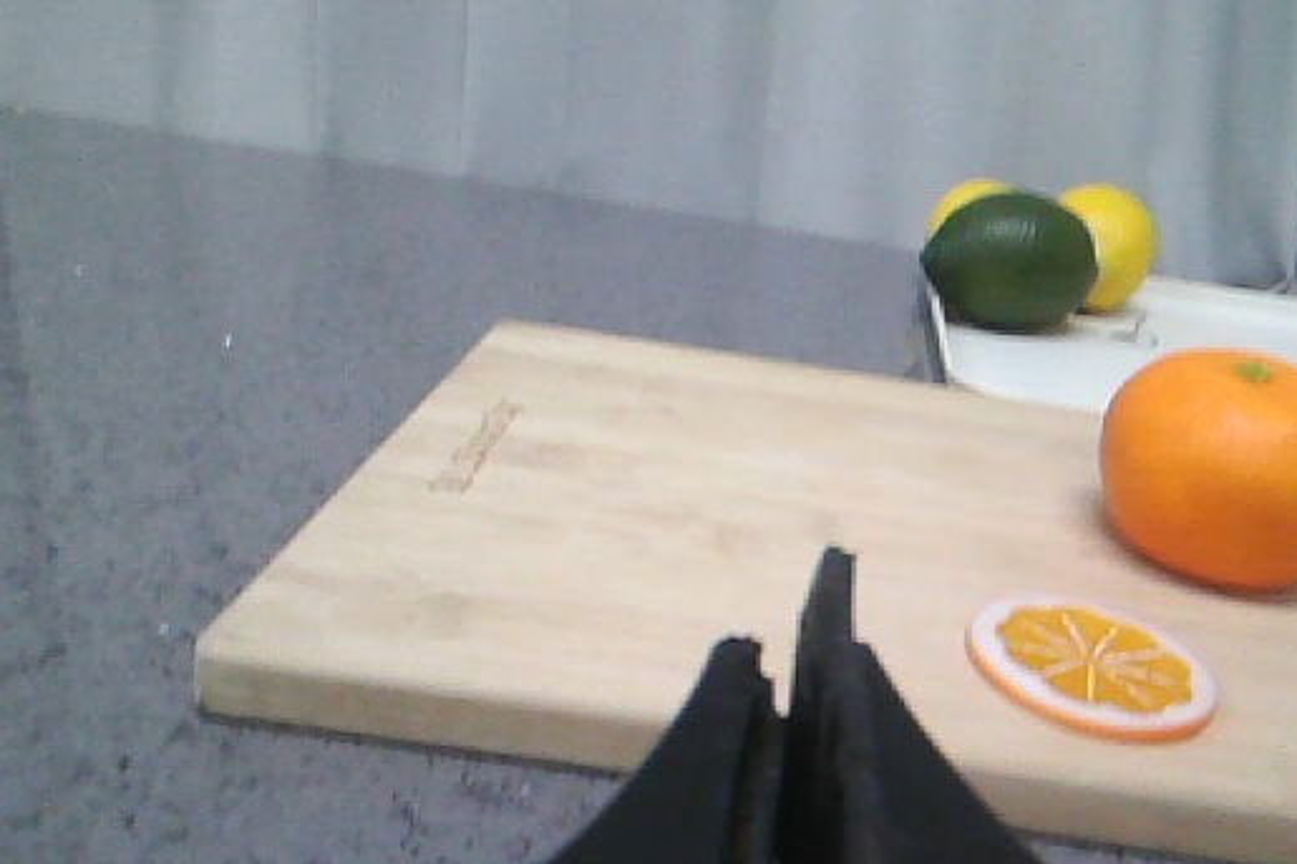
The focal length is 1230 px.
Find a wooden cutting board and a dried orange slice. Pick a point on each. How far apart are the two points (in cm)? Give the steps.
Wooden cutting board: at (598, 505), depth: about 34.2 cm
Dried orange slice: at (1096, 668), depth: about 28.9 cm
Difference in the image plane: about 13.1 cm
Depth difference = 34.2 - 28.9 = 5.3 cm
Straight-line distance = sqrt(difference in the image plane^2 + depth difference^2) = sqrt(13.1^2 + 5.3^2) = 14.1 cm
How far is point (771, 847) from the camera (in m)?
0.103
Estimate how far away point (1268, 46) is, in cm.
73.3
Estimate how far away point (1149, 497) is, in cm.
34.3
